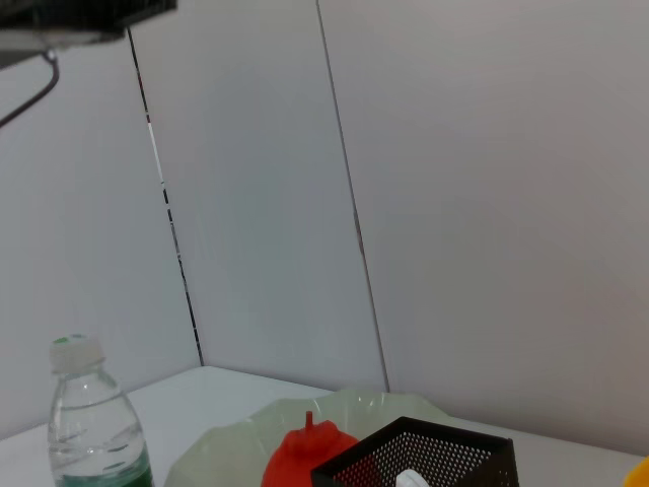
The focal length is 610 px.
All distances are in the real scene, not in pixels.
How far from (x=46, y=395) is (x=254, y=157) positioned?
43.7cm

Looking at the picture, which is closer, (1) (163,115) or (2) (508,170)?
(2) (508,170)

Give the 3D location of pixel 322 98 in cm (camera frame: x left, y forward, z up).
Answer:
(0.9, 67.3, 16.0)

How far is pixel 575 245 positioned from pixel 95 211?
0.675 m

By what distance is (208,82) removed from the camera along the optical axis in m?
0.824

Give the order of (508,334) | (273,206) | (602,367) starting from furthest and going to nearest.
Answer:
(273,206) > (508,334) > (602,367)

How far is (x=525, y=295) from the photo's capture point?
21.23 inches

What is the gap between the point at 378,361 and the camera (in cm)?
70.0

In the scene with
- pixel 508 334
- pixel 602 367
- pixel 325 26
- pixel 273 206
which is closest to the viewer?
pixel 602 367

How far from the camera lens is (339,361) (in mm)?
753

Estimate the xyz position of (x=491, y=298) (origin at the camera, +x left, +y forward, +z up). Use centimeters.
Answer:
(-14.7, 56.7, -5.0)

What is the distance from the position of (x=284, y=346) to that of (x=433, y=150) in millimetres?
375

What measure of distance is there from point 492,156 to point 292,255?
1.045ft

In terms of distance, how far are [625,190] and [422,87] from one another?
0.669 feet

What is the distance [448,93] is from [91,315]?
61.2 centimetres

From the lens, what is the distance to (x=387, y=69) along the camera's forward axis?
0.597 metres

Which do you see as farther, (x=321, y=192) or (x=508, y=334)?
(x=321, y=192)

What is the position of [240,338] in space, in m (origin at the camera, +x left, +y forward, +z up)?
(0.133, 0.906, -0.138)

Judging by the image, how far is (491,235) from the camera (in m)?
0.552

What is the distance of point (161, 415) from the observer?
0.781 meters

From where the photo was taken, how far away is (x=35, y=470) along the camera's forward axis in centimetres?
67.4

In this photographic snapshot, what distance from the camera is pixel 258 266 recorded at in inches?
32.80

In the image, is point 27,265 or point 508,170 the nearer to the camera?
point 508,170
